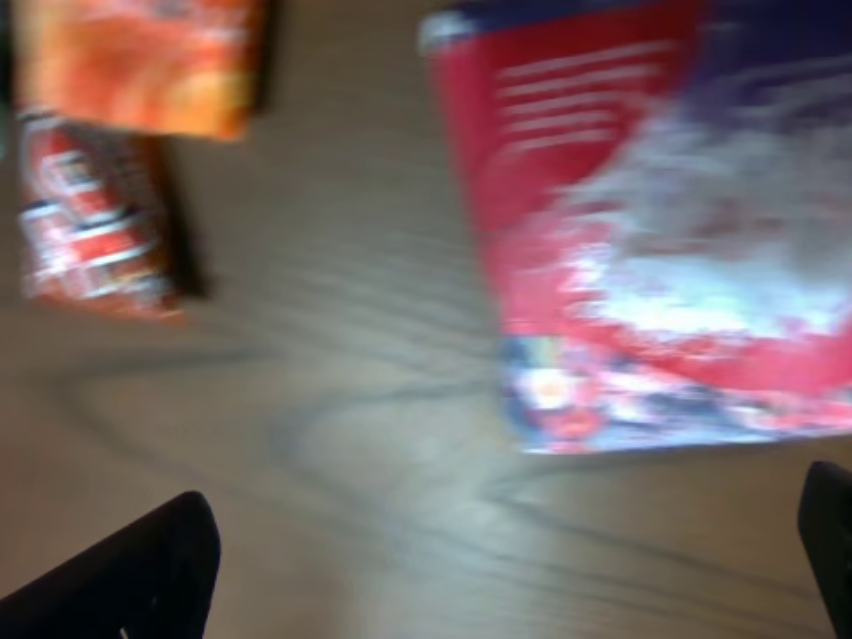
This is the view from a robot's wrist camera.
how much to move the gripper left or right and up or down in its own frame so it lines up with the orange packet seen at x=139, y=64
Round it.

left 10 centimetres; up 7 centimetres

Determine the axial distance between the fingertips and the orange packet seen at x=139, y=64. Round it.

approximately 10 centimetres

